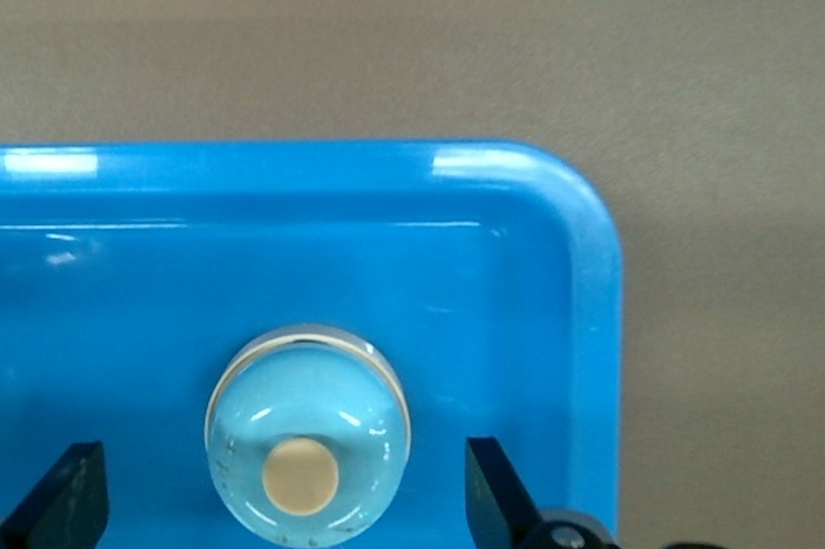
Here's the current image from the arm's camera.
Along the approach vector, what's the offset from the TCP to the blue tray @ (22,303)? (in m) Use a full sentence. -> Measured along the approach axis, the fingertips are short of the blue tray @ (22,303) by 0.041 metres.
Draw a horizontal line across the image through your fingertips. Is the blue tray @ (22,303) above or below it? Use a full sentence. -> The blue tray @ (22,303) appears above the fingertips in the image.
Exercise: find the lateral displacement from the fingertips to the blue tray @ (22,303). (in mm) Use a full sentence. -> Compared with the fingertips, the blue tray @ (22,303) sits off to the side by 89 millimetres left.
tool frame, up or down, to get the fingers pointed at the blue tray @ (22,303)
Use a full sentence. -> To aim directly at the blue tray @ (22,303), the end effector must shift, in its own frame, up.
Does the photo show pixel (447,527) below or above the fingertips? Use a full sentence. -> Pixel (447,527) appears below the fingertips in the photo.
